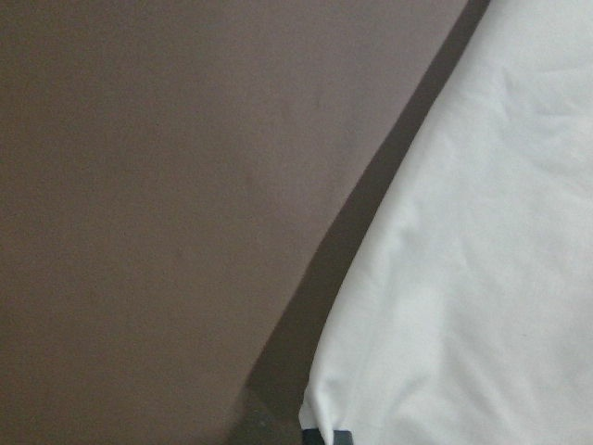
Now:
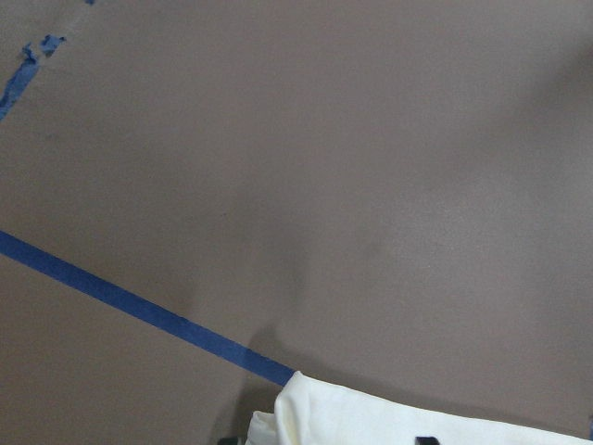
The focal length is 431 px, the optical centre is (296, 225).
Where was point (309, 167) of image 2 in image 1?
out of view
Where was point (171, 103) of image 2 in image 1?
out of view
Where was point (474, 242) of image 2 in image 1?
out of view
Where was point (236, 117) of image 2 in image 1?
out of view
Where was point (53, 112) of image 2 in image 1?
out of view
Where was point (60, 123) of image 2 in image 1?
out of view
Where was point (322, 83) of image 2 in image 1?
out of view
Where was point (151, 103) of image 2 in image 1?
out of view
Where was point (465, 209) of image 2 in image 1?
out of view
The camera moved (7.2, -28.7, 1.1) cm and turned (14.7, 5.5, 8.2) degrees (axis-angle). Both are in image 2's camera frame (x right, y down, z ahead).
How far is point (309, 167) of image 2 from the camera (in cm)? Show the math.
In image 1: out of view, so can't triangulate
Estimated depth: about 26.4 cm
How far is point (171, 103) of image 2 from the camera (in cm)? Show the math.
In image 1: out of view, so can't triangulate
Estimated depth: about 25.4 cm
